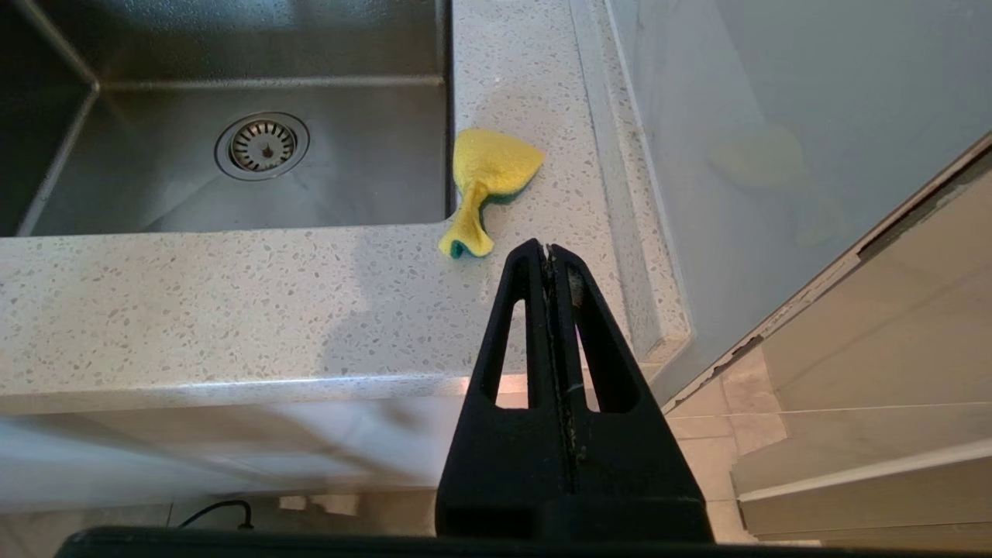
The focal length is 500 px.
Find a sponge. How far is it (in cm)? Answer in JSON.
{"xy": [497, 161], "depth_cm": 29.4}
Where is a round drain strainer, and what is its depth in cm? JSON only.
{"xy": [263, 142], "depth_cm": 62.0}
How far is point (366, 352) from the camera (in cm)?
25.2
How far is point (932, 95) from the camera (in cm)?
11.4
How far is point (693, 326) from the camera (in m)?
0.222
